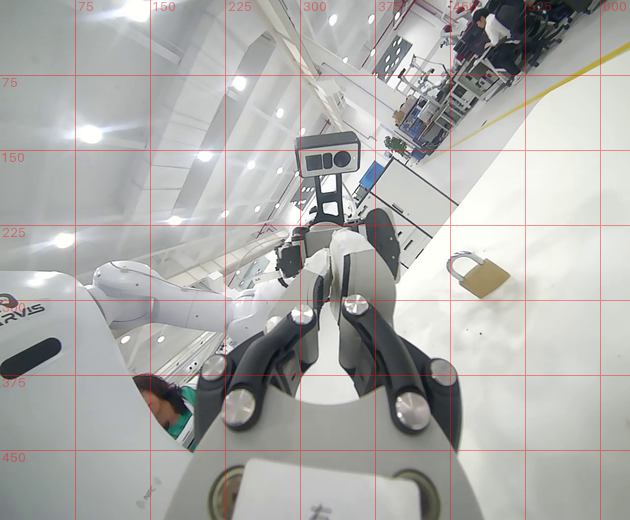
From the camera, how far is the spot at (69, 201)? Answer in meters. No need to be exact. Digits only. 2.7
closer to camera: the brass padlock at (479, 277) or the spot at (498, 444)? spot at (498, 444)
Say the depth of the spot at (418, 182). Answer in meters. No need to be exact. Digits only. 2.7
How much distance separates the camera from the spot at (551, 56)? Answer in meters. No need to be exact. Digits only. 3.0
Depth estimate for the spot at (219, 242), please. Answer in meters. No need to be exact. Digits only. 6.1
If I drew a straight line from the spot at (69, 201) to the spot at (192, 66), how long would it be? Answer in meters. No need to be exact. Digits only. 2.3
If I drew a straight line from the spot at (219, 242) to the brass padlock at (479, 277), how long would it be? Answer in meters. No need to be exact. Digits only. 6.5
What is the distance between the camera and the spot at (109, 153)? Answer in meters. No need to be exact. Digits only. 2.8
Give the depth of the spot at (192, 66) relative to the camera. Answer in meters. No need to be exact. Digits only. 2.9
